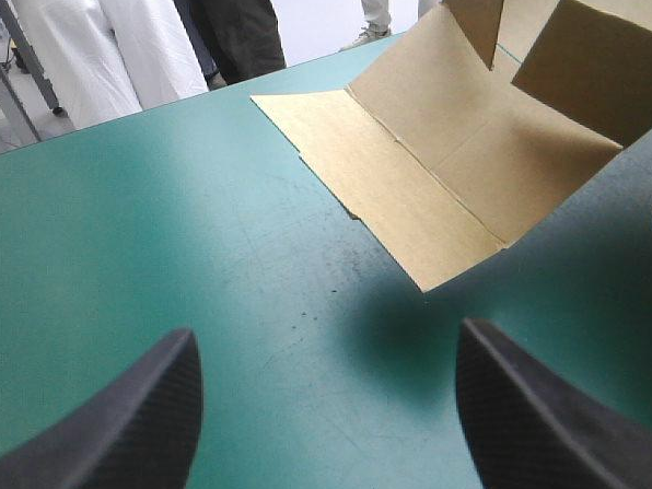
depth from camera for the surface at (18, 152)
approximately 26.4 inches

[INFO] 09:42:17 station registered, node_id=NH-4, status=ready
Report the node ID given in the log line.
The node ID is NH-4.

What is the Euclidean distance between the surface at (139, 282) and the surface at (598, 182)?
approximately 15.4 inches

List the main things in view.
Open cardboard box, green table, dark gripper fingers, people's legs

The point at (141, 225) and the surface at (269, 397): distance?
approximately 9.6 inches

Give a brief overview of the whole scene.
A brown cardboard box with its flaps open sits toward the upper right of a green table. Two blurry dark gripper fingers reach in from the bottom edge. People in white and dark trousers are partly visible beyond the table.

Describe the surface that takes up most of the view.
It is a smooth, teal-green tabletop with some small marks on it.

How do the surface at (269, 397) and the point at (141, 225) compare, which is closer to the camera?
the surface at (269, 397)

